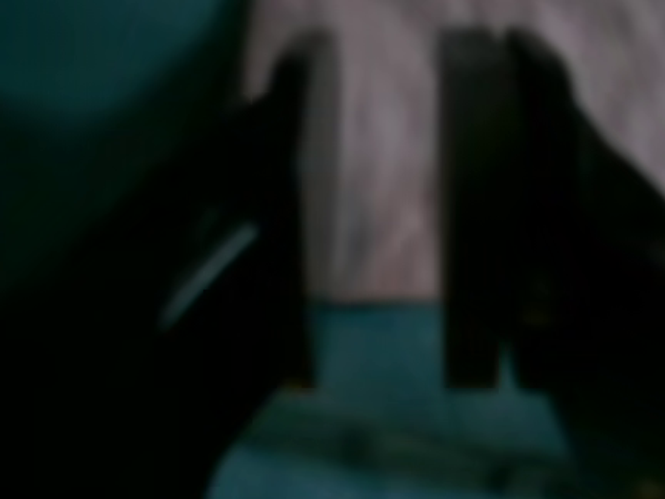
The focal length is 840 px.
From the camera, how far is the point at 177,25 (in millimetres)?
130

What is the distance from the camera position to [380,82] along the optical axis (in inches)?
5.46

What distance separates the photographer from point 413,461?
0.153 m

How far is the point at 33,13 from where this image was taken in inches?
4.90

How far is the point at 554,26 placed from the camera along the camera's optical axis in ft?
0.487

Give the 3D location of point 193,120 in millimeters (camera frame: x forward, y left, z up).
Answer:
(131, 21, 20)

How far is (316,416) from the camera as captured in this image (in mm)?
144

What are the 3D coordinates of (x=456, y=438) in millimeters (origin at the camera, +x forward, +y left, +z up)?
(153, -23, -34)

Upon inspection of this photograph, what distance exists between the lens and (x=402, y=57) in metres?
0.139

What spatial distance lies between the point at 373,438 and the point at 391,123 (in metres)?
0.054

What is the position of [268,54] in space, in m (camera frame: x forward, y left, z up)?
(0.134, 0.010, 0.032)

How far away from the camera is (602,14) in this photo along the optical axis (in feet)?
0.499

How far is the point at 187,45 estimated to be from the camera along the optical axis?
131 millimetres
